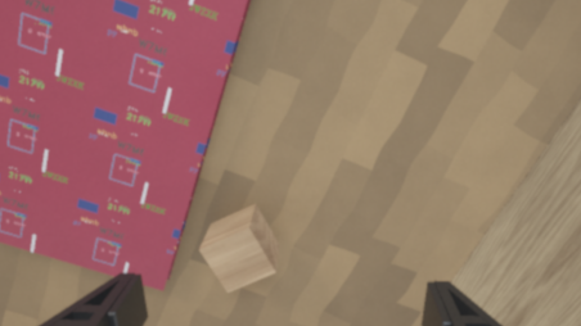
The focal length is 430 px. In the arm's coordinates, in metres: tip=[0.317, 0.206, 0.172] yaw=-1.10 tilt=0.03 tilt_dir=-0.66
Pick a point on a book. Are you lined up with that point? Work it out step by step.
Book: pixel (80, 60)
Spot straight below the gripper: (295, 159)
Gap right in the image ≈ -0.115 m
Gap up in the image ≈ 0.060 m
Image right, in the arm's axes = (cos(yaw), sin(yaw)) = (cos(-1.10), sin(-1.10)) = (0.454, -0.891)
Image up, in the arm's axes = (-sin(yaw), cos(yaw)) = (0.891, 0.454)
Move = gap right × image right + gap up × image up = -0.115 × (0.454, -0.891) + 0.060 × (0.891, 0.454) = (0.001, 0.130) m
Goal = tip + move = (0.317, 0.206) + (0.001, 0.130) = (0.318, 0.336) m
Distance to move = √(0.001² + 0.130²) = 0.130 m
Lined up (within 0.02 m)? 0.130 ≥ 0.02, so no
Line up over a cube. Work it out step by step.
Cube: pixel (241, 248)
Spot straight below the gripper: (295, 159)
Gap right in the image ≈ -0.031 m
Gap up in the image ≈ -0.044 m
Image right, in the arm's axes = (cos(yaw), sin(yaw)) = (cos(-1.10), sin(-1.10)) = (0.454, -0.891)
Image up, in the arm's axes = (-sin(yaw), cos(yaw)) = (0.891, 0.454)
Move = gap right × image right + gap up × image up = -0.031 × (0.454, -0.891) + (-0.044) × (0.891, 0.454) = (-0.053, 0.008) m
Goal = tip + move = (0.317, 0.206) + (-0.053, 0.008) = (0.264, 0.214) m
Distance to move = √((-0.053)² + 0.008²) = 0.054 m
Already lined up (within 0.02 m)? 0.054 ≥ 0.02, so no
